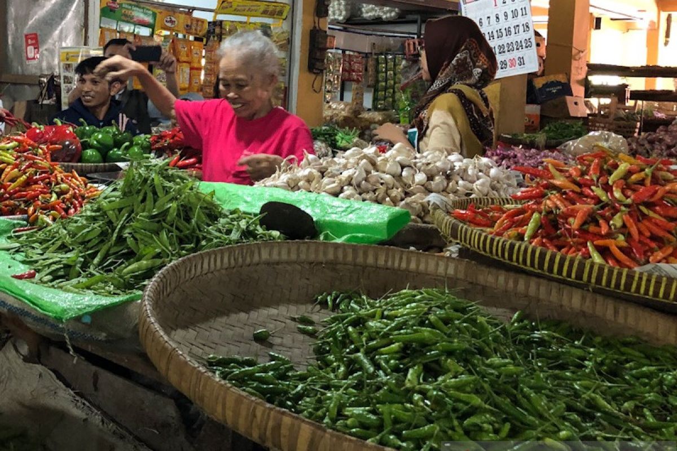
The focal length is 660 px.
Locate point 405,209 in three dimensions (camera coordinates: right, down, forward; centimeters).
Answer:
(31, -7, 306)

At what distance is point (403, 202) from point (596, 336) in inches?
55.5

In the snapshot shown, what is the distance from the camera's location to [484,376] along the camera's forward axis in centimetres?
160

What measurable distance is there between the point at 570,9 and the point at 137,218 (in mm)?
8924

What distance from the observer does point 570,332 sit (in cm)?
205

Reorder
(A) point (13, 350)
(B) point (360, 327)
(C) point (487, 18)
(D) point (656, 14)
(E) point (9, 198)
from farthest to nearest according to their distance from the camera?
(D) point (656, 14) → (C) point (487, 18) → (E) point (9, 198) → (A) point (13, 350) → (B) point (360, 327)

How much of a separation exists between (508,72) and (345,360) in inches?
193

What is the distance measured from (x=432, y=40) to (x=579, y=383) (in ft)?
11.8

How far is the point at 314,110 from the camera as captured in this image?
8.96m

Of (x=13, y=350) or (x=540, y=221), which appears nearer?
(x=540, y=221)

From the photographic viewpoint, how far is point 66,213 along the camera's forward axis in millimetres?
3287

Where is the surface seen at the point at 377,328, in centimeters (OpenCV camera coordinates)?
(11, 29, 187)

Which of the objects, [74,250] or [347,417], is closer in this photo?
[347,417]

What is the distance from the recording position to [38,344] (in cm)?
251

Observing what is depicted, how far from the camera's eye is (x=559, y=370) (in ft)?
5.96

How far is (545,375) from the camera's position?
1739 millimetres

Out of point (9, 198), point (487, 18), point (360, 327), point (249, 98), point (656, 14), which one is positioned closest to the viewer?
point (360, 327)

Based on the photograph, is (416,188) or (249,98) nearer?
(416,188)

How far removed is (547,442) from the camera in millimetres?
1334

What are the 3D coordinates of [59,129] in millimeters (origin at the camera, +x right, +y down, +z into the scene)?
(-1952, -673, 4617)

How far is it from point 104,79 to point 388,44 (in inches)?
275

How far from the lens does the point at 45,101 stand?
7.15 metres

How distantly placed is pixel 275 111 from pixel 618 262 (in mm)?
2790
